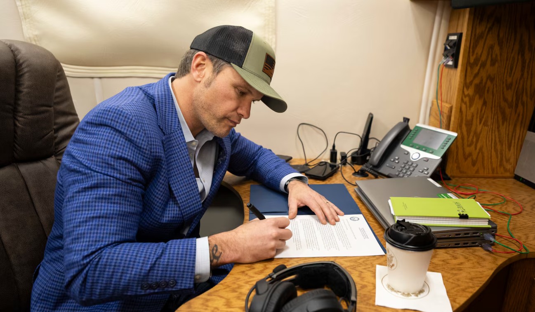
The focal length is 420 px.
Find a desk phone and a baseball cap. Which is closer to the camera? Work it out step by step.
Desk phone: at (409, 151), depth ≈ 122.9 cm
Baseball cap: at (244, 58), depth ≈ 90.4 cm
Compare the depths: 90.4 < 122.9
Answer: baseball cap
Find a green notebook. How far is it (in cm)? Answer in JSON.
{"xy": [439, 211], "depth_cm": 86.1}
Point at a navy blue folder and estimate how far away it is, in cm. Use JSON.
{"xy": [281, 201], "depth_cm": 107.9}
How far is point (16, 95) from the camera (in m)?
0.92
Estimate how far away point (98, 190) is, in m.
0.74
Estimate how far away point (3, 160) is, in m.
0.92
